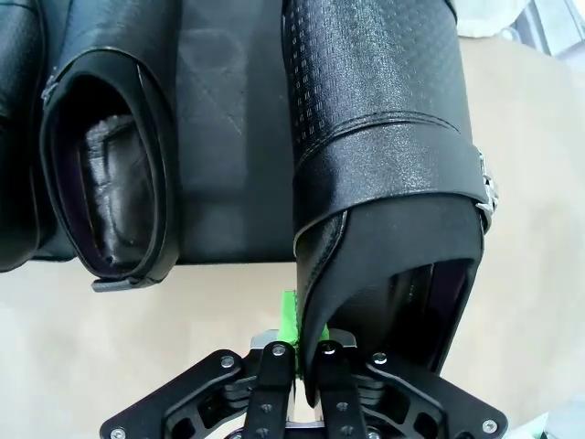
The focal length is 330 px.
please estimate depth for the spot at pixel (341, 147)
(Unit: meters)
Answer:
0.088 metres from the camera.
Tell me which of the black shoe @ (384, 175) and the spot at pixel (87, 399) is more distant from the lens.
Answer:
I think the spot at pixel (87, 399).
Please report the distance between the lens and the spot at pixel (62, 249). (Unit: meters)
Answer:
Close to 0.227 metres.
Could you estimate how far the spot at pixel (158, 268) is from the camera (meters)?
Answer:
Depth: 0.171 metres.
closer one? the spot at pixel (316, 97) / the spot at pixel (158, 256)
Answer:
The spot at pixel (316, 97) is closer to the camera.
distance from the spot at pixel (87, 399) to the black shoe @ (384, 175) (meters)?
Answer:
Approximately 0.384 metres.
How far does the spot at pixel (394, 267) lie from the point of view of this shot (meters)?
Answer:
Roughly 0.080 metres.
How far is the spot at pixel (316, 97) away from the spot at pixel (158, 256) (meters)?
Answer:
I get 0.117 metres.
